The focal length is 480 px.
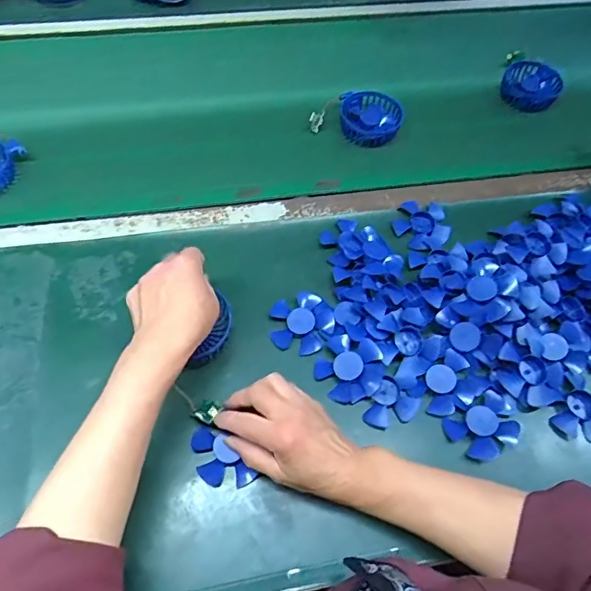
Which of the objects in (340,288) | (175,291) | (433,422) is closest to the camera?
(175,291)

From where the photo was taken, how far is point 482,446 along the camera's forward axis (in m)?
0.482

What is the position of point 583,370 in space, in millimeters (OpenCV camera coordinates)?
(315, 82, 528)

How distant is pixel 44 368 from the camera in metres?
0.505

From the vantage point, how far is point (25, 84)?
2.737 ft

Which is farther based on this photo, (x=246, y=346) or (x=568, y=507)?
(x=246, y=346)

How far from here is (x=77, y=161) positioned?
2.901 ft

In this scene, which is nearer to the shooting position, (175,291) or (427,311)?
(175,291)

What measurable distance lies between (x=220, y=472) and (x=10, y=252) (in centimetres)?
35.9

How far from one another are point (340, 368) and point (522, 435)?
0.193 metres

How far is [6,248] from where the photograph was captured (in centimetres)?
57.0

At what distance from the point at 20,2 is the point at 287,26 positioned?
0.477 m

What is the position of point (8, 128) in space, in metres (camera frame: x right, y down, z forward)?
(-0.500, -0.291, 0.840)

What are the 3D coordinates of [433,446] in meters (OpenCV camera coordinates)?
(0.139, 0.153, 0.487)

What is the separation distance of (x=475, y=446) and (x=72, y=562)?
14.43 inches

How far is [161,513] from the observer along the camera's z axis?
444 mm

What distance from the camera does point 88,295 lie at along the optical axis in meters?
0.549

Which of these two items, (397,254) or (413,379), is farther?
(397,254)

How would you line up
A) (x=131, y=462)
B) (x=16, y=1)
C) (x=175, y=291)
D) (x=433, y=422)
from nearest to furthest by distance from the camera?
(x=131, y=462)
(x=175, y=291)
(x=433, y=422)
(x=16, y=1)

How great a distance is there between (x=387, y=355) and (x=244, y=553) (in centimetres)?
23.6

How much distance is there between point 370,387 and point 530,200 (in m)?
0.364

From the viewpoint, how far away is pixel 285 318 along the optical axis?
54.1cm

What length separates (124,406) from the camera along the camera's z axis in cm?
38.3
